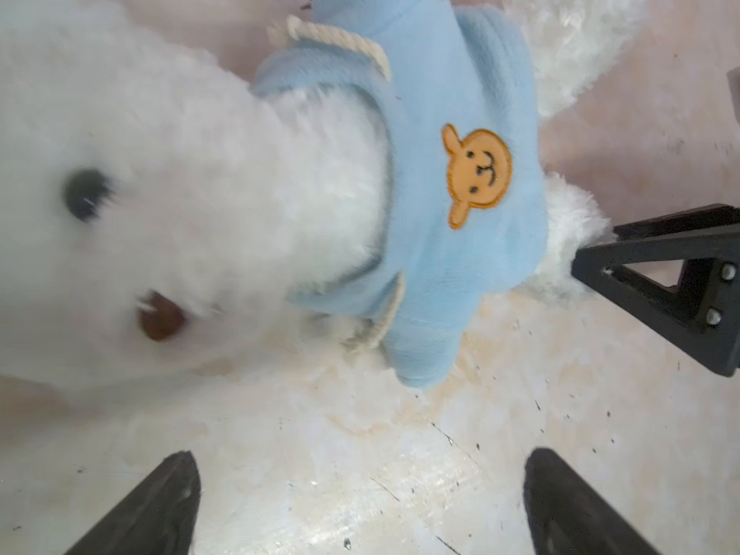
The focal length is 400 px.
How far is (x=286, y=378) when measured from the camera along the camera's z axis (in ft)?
0.69

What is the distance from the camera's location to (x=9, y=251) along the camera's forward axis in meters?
0.10

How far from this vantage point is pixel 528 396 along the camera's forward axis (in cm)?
26.2

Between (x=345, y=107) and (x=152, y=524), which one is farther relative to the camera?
(x=345, y=107)

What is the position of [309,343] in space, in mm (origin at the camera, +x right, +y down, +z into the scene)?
(-33, 33, 218)

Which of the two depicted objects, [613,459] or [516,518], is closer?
[516,518]

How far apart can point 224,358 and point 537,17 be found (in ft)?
0.71

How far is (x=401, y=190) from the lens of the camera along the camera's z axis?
132mm

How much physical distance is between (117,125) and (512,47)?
148 mm

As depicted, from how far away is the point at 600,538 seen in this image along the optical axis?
72 millimetres

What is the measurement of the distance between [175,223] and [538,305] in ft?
0.79

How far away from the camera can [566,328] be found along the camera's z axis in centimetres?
28.0

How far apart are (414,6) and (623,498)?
307mm

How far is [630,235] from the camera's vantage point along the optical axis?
9.51 inches

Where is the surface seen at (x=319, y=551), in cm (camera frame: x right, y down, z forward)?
(-2.6, 12.8, 20.7)

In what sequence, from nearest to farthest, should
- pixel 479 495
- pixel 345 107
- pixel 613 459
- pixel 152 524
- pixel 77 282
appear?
pixel 152 524 < pixel 77 282 < pixel 345 107 < pixel 479 495 < pixel 613 459

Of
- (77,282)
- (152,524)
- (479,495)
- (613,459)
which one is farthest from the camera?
(613,459)

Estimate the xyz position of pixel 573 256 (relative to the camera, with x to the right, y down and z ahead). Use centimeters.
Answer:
(11.3, -1.2, 22.3)

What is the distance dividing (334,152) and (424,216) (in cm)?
4.0

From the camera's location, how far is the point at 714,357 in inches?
7.58

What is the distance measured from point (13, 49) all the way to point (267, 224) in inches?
2.91

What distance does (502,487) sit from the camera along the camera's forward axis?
247mm

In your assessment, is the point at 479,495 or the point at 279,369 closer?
the point at 279,369
